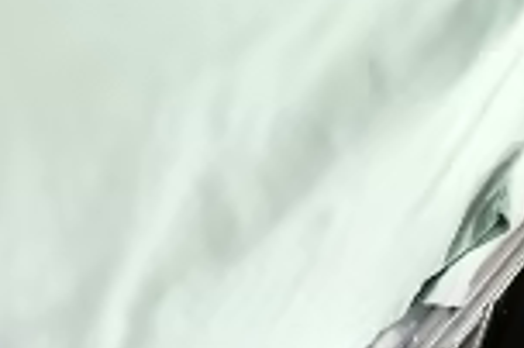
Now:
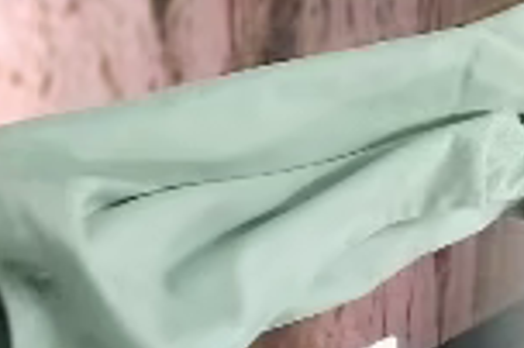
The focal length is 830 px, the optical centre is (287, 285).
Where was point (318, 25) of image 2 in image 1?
out of view
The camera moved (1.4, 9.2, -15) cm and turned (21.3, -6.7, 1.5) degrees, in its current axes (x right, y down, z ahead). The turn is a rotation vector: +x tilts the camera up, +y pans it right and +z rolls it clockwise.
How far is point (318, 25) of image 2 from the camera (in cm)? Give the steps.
Same point in image 1: out of view, so can't triangulate
Depth by eye ~ 38.7 cm
